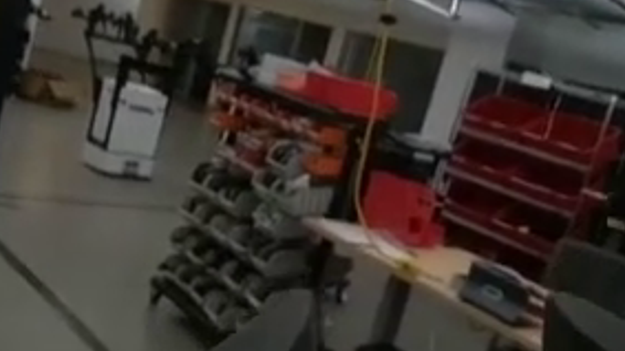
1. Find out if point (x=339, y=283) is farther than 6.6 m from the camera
no
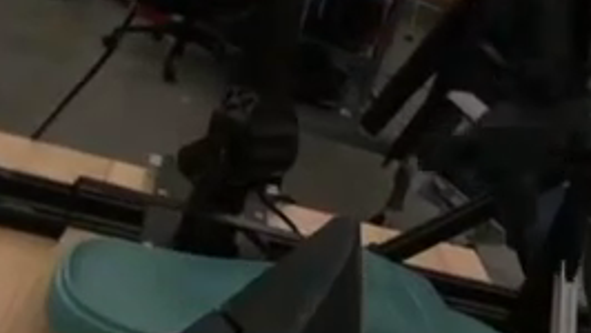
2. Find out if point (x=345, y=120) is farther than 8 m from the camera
no
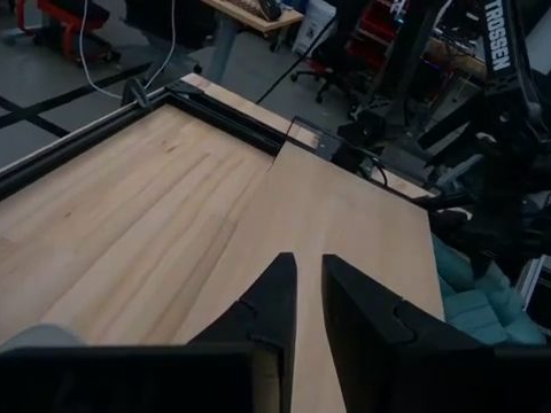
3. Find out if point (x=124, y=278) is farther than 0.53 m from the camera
no
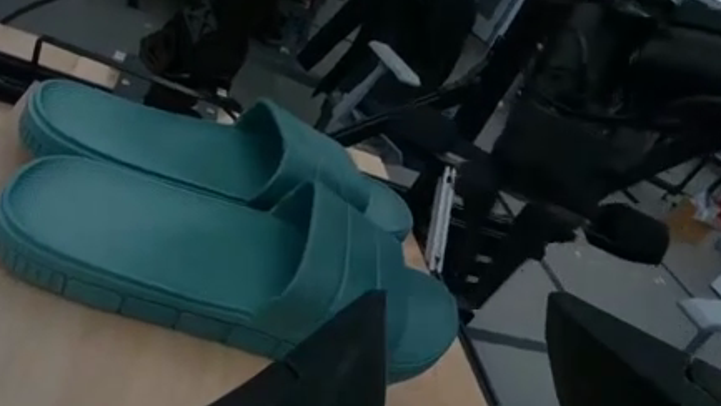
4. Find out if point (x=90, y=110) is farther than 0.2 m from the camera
yes
